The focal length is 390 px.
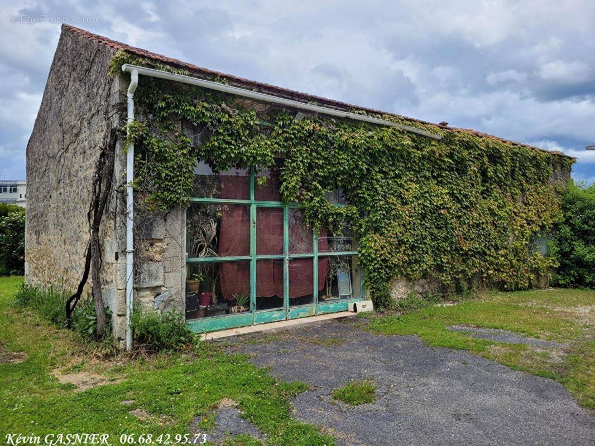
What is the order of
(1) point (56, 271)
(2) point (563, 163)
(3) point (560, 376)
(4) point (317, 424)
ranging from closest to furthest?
(4) point (317, 424), (3) point (560, 376), (1) point (56, 271), (2) point (563, 163)

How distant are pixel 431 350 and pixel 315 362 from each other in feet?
5.37

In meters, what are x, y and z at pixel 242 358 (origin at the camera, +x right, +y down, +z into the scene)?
(-0.67, 1.65, 4.78)

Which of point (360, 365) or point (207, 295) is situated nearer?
point (360, 365)

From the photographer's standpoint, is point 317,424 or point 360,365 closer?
point 317,424

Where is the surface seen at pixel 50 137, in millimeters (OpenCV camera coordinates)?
(-5249, -1821, 8391)

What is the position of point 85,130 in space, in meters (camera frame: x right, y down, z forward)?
(-3.50, -1.53, 6.51)

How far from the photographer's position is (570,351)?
5.17 m

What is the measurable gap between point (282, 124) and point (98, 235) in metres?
3.28

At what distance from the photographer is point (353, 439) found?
2992 millimetres

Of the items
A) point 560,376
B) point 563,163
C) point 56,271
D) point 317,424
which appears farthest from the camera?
point 563,163

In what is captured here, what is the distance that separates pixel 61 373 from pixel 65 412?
1.20 metres

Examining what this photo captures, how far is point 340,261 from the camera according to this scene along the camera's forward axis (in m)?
7.59

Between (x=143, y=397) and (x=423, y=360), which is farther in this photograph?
(x=423, y=360)

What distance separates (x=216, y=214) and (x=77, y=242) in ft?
8.35

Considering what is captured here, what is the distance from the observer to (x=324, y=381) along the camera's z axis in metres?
4.14

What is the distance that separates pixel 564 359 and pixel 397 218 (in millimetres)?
3817

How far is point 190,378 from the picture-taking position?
4055 mm

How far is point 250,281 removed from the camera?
251 inches

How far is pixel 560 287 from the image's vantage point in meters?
11.2

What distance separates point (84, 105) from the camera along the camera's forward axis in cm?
661

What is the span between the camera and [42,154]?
29.2 feet

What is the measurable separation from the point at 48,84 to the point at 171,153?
5701 millimetres
